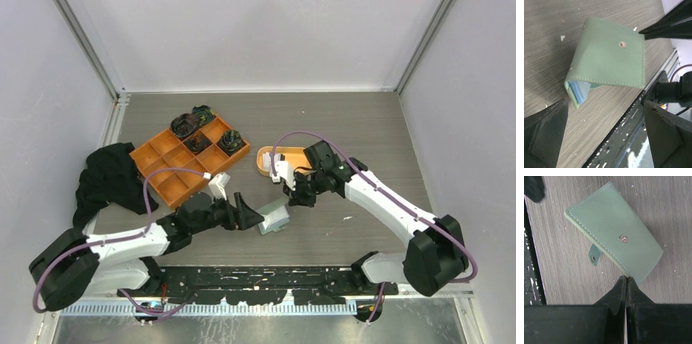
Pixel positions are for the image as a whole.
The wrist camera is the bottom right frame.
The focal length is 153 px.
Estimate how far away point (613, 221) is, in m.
0.14
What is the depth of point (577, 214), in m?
0.12
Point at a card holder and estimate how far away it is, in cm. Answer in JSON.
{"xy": [613, 240], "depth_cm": 13.5}
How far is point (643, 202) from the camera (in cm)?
23.4
